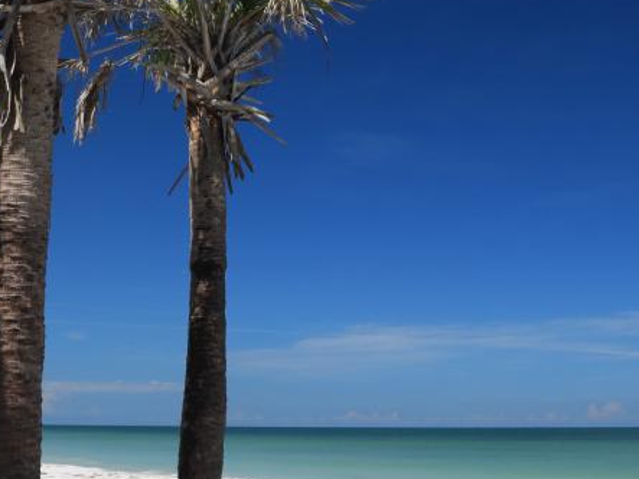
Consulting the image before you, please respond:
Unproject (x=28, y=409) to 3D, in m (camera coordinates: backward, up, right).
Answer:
(-4.28, -0.87, -1.46)

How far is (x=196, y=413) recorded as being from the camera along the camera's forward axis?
653 cm

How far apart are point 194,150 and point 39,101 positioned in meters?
2.37

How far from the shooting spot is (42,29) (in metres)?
4.72

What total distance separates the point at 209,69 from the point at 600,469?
43.3 m

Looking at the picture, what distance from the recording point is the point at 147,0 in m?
7.07

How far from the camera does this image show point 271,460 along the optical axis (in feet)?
180

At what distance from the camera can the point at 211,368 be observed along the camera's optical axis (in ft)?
21.6

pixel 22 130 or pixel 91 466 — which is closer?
pixel 22 130

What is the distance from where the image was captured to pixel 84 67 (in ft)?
17.0

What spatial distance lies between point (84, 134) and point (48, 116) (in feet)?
12.1

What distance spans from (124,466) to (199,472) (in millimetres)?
44143

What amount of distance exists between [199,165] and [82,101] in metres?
1.92

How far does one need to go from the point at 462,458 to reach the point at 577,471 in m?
18.4

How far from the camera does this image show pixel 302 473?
137 feet

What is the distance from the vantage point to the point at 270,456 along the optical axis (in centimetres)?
6186

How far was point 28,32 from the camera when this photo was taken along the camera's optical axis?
4.69 meters

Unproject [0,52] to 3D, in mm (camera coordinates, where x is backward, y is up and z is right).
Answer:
(-4534, 951, -1624)

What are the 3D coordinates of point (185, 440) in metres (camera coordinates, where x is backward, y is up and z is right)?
(-6.74, -1.65, -1.08)
